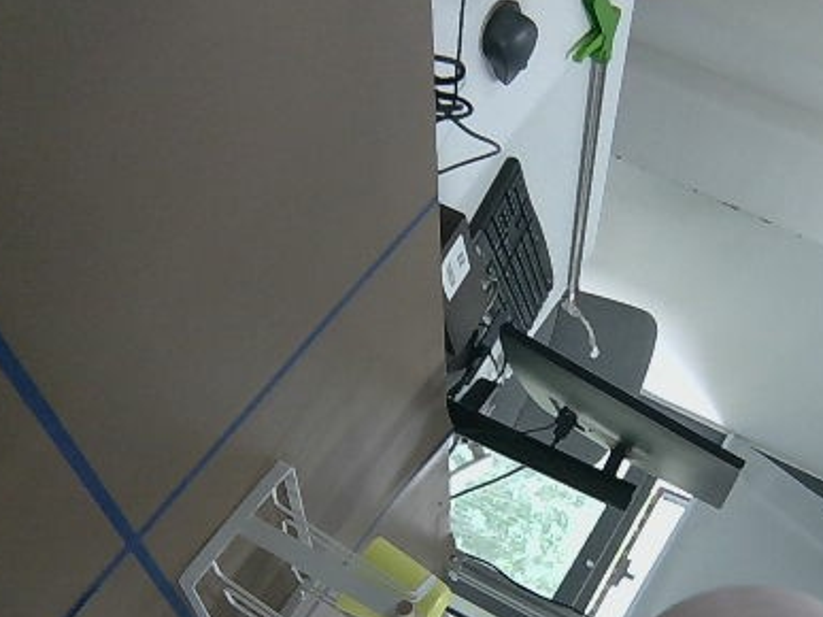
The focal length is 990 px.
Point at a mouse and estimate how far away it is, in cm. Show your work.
Position in the image: (511, 35)
Edge pixels: (487, 59), (528, 19)
Span in the image = √((528 - 487)² + (59 - 19)²) = 57 px
Actual span ≈ 6.0 cm
Distance = focal length · actual span / span in the image = 990 · 6.0 / 57 = 104.2 cm
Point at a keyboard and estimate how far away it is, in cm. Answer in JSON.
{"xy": [507, 230], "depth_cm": 135.5}
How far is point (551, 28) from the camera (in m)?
1.22
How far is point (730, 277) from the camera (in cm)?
260.7
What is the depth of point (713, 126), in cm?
251.9
